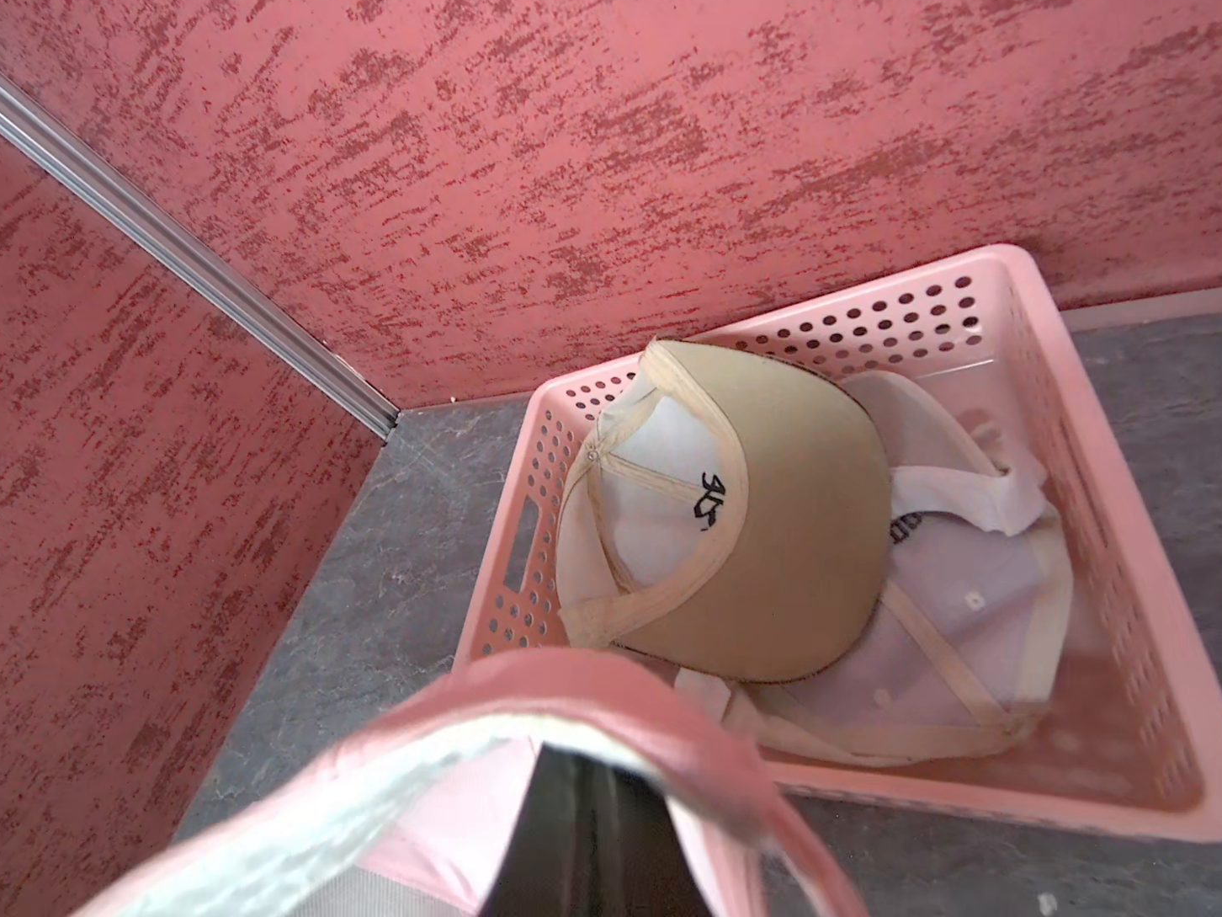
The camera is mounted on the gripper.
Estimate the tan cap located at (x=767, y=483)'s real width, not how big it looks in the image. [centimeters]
approximately 22.4 cm
